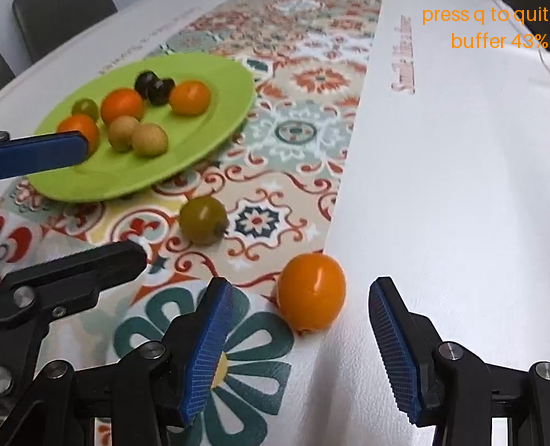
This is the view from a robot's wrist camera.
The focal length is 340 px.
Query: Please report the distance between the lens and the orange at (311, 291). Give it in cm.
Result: 14.8 centimeters.
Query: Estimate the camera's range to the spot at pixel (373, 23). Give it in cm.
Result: 42.3 centimeters.
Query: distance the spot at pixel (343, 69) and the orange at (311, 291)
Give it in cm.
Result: 26.6 centimeters.
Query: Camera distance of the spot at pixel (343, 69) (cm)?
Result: 32.6 centimeters.
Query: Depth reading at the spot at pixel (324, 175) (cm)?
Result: 22.8 centimeters.
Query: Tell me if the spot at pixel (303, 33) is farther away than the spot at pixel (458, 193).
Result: Yes.
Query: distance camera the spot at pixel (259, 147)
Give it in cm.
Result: 25.1 centimeters.
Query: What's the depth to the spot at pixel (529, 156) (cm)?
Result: 22.7 centimeters.
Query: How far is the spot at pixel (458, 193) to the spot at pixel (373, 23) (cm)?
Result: 34.5 centimeters.
